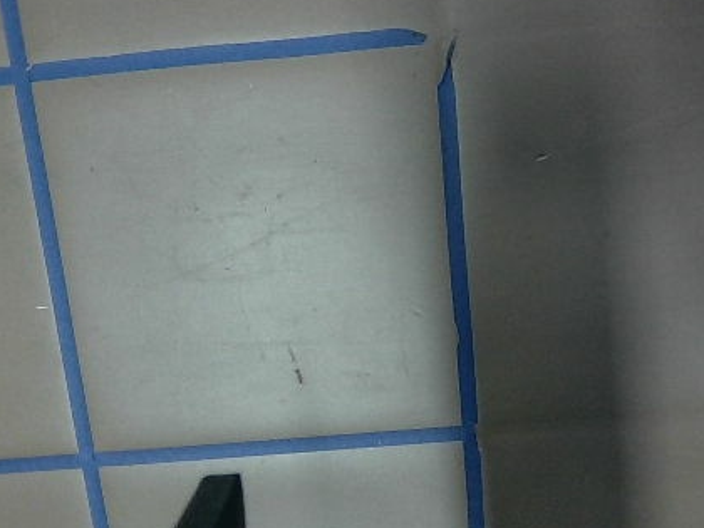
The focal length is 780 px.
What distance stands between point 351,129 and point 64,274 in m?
0.193

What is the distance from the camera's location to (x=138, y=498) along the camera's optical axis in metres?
0.506

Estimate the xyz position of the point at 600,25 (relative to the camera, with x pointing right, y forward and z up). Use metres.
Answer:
(0.138, 0.418, 0.132)

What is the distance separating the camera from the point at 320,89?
0.440m

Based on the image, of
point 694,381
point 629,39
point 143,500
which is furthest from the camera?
point 143,500

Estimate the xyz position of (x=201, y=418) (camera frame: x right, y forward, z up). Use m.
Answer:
(-0.092, 0.490, -0.095)

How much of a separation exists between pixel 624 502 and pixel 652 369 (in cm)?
8.8

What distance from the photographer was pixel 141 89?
0.449 meters

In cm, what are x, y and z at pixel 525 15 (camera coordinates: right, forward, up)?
(9.6, 42.1, 13.7)

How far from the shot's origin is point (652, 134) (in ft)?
1.405

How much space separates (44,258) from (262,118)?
0.157 meters

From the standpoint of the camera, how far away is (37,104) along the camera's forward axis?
1.498ft

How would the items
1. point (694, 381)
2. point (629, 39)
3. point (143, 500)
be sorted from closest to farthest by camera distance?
point (629, 39) → point (694, 381) → point (143, 500)

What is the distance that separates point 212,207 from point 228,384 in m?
0.110

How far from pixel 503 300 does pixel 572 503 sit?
0.455 feet

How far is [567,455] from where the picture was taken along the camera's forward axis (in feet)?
1.556

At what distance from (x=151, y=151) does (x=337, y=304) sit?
0.459ft

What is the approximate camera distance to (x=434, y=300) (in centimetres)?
46.0

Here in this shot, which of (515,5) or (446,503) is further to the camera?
(446,503)

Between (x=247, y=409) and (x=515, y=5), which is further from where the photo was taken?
(x=247, y=409)

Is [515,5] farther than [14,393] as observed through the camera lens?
No

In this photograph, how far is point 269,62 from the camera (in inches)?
17.30

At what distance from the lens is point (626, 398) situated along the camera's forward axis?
1.520 feet
